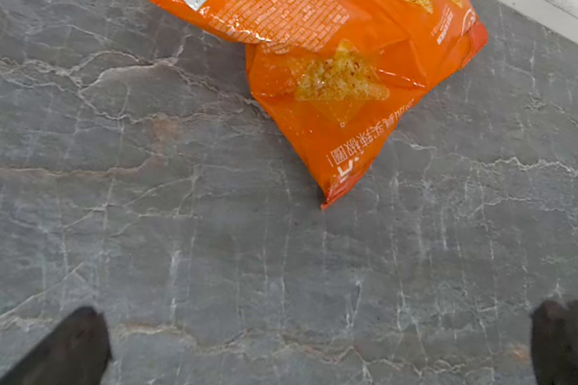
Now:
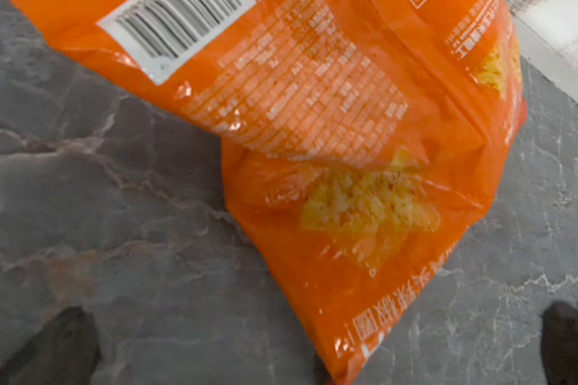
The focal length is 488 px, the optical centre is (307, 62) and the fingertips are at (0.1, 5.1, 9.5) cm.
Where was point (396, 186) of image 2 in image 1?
[356, 73]
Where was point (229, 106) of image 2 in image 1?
[233, 18]
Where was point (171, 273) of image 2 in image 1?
[221, 131]
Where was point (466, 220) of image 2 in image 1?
[411, 95]
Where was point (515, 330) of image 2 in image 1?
[485, 192]
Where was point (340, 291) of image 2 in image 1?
[321, 135]
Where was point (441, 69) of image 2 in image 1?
out of view
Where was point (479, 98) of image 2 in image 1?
[402, 9]
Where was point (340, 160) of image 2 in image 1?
[302, 46]
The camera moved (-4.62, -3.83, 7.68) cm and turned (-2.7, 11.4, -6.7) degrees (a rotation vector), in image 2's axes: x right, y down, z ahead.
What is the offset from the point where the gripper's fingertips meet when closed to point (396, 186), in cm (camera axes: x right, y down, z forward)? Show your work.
Same point in image 1: (356, 73)
Lens distortion: small
Corrected for the turn = (356, 73) rotated by (2.7, -11.4, 6.7) degrees = (259, 50)
Parallax in x = 259 - 396 = -137 px
Pixels from centre = 259 - 307 = -48 px
Depth = (focal length * move right - pixels from centre * move ahead) / parallax = (488 * (-4.62) - (-48) * 7.68) / (-137) = (-2254.56 - (-368.64)) / (-137) = -1885.92 / (-137) = 13.8 cm
Right of the camera ~ 2.5 cm
Down from the camera ~ 3.3 cm
Offset = (right, down, depth) - fingertips = (2.5, 3.3, 13.8) - (0.1, 5.1, 9.5) = (2.4, -1.8, 4.3) cm
Would closing now pinch that exact spot? no
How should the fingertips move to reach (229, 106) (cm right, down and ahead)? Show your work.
Same point in image 1: (233, 18)
Lens distortion: small
Corrected for the turn = (233, 18) rotated by (2.7, -11.4, 6.7) degrees = (136, -23)
Parallax in y = -23 - 106 = -129 px
Pixels from centre = -23 - 62 = -85 px
Depth = (focal length * move down - pixels from centre * move ahead) / parallax = (488 * (-3.83) - (-85) * 7.68) / (-129) = (-1869.04 - (-652.8)) / (-129) = -1216.24 / (-129) = 9.4 cm
Right of the camera = (x - centre x) * depth / focal length = (229 - 307) * 9.4 / 488 = -1.5 cm
Down from the camera = (y - centre y) * depth / focal length = (106 - 62) * 9.4 / 488 = 0.8 cm
Offset = (right, down, depth) - fingertips = (-1.5, 0.8, 9.4) - (0.1, 5.1, 9.5) = (-1.6, -4.3, -0.1) cm
Would closing now pinch that exact spot? no
